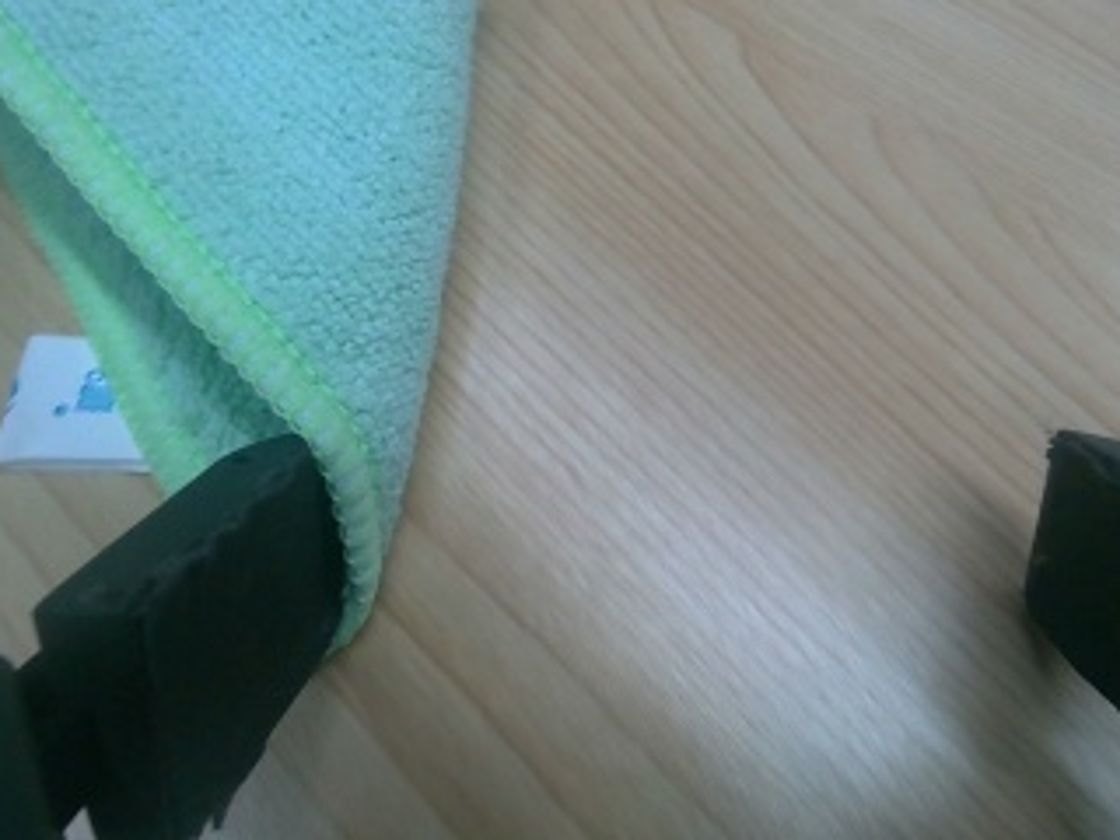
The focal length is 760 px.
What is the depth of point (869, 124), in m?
0.133
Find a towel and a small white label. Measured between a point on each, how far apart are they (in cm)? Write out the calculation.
Towel: at (225, 134), depth: about 10.1 cm
Small white label: at (64, 432), depth: about 10.8 cm
Offset across the image: about 4.8 cm
Depth offset = 10.8 - 10.1 = 0.7 cm
Distance = sqrt(offset across the image^2 + depth offset^2) = sqrt(4.8^2 + 0.7^2) = 4.9 cm
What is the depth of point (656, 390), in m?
0.110
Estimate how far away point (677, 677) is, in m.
0.094
